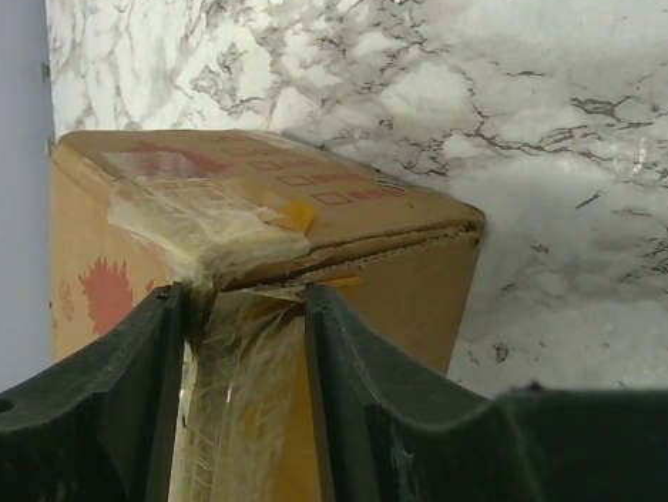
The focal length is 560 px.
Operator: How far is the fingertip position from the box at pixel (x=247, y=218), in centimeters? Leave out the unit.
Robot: 2.4
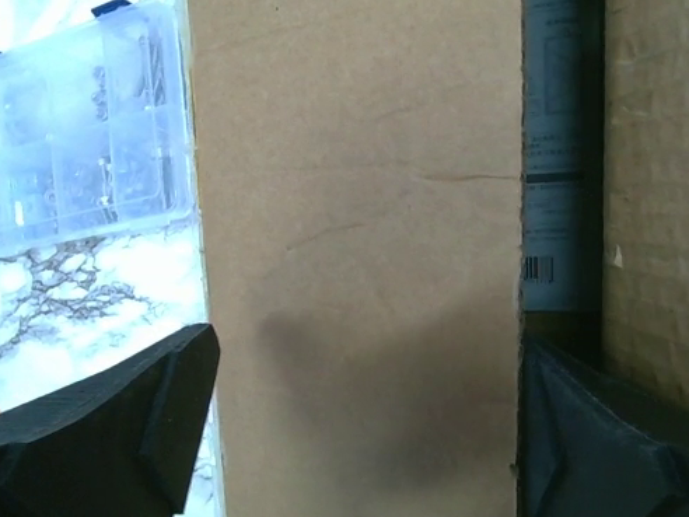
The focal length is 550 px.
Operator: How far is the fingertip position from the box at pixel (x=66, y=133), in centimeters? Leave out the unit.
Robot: 35.3
